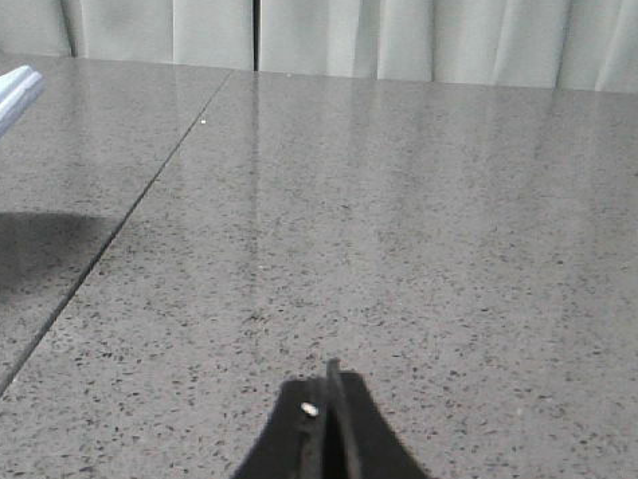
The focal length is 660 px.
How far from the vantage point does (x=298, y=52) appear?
716mm

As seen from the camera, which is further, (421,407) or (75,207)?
(75,207)

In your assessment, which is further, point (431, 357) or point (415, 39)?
point (415, 39)

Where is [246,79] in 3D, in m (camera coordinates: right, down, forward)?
(-0.074, -0.163, 0.675)

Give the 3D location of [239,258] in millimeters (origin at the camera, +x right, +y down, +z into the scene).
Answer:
(-40, 10, 334)

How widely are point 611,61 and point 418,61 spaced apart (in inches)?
8.14

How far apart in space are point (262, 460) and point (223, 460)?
13.7cm

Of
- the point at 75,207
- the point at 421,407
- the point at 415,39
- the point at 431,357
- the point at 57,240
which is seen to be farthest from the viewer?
the point at 415,39

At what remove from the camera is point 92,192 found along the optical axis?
39.7 cm

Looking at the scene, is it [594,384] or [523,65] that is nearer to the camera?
[594,384]

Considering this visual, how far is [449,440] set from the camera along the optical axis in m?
0.227

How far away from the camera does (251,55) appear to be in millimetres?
728

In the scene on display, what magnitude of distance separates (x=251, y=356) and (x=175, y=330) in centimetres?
3.7

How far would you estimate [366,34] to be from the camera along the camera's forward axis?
690mm

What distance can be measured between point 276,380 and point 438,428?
0.062 meters

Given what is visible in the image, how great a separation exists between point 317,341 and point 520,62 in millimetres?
526

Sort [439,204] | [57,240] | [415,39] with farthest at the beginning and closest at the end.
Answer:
[415,39], [439,204], [57,240]

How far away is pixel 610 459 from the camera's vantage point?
22.3 centimetres

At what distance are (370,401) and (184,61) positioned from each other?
2.263ft

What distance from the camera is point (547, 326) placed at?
294 mm

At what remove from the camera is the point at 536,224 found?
1.285 feet

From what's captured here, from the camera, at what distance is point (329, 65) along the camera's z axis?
0.714 meters

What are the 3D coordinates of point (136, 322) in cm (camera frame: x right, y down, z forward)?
(-7.7, 3.5, 27.8)
